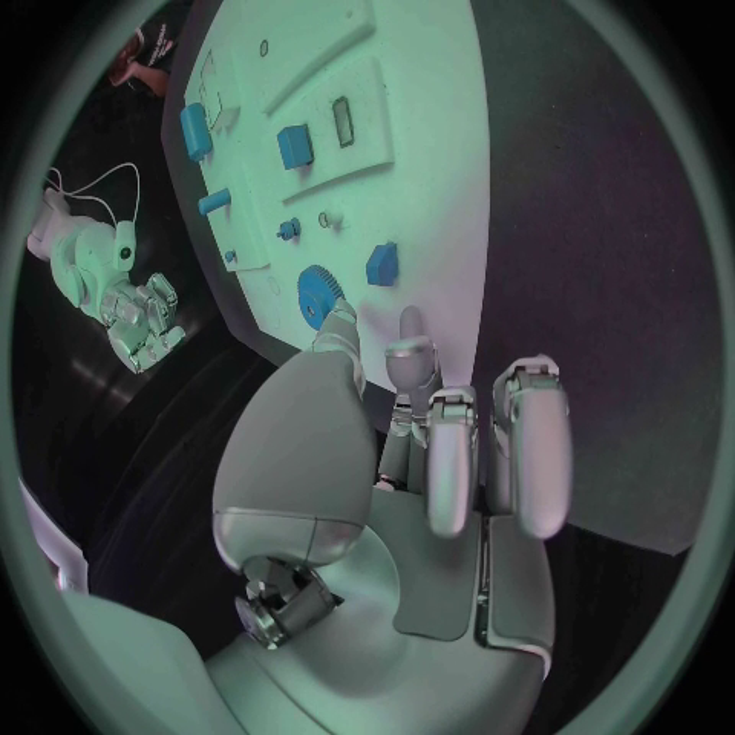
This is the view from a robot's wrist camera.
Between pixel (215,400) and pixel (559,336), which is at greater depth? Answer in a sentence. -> Pixel (215,400) is the more distant one.
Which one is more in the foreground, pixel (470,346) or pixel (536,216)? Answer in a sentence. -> It's pixel (536,216).
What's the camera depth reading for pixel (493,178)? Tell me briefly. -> 8.0 centimetres or so.
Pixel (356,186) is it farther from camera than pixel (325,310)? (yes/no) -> No
